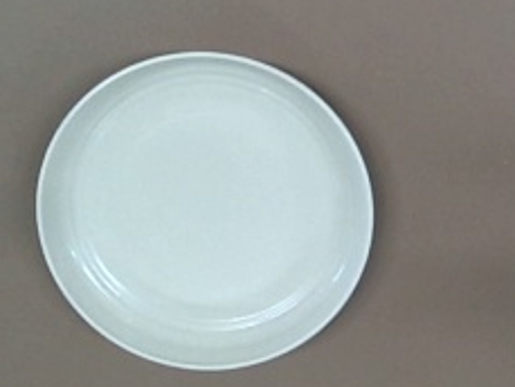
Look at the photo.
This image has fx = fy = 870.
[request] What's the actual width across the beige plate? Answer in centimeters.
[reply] 20.1 centimeters.
